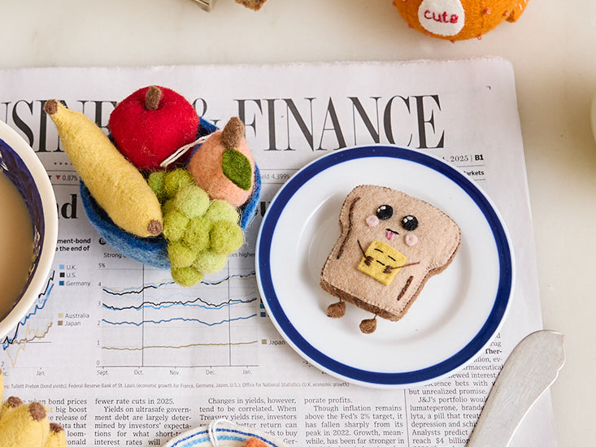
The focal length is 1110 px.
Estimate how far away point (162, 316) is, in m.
0.504
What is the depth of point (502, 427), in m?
0.486
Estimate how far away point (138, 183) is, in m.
0.444
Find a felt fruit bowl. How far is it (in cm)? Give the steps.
Location: (155, 244)
Edges: (103, 239), (260, 184)
Span in the image = sqrt((260 - 103)**2 + (239 - 184)**2) = 166 px
Actual span ~ 7.0 cm
Distance = focal length * actual span / span in the image = 1110 * 7.0 / 166 = 46.8 cm
